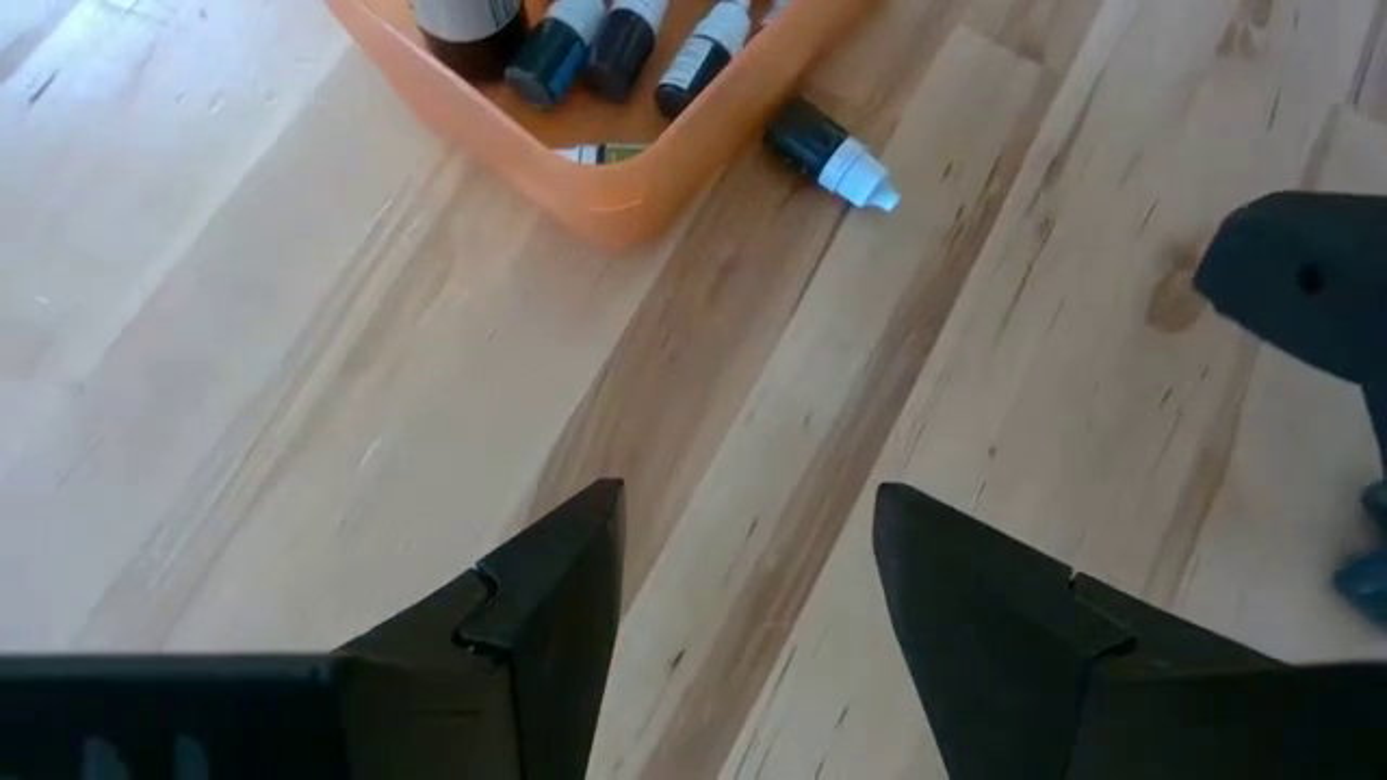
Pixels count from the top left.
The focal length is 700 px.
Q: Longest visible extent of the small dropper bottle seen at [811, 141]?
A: 48 millimeters.
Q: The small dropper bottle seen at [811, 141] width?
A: 17 millimeters.
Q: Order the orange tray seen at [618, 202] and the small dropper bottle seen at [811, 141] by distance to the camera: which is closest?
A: The orange tray.
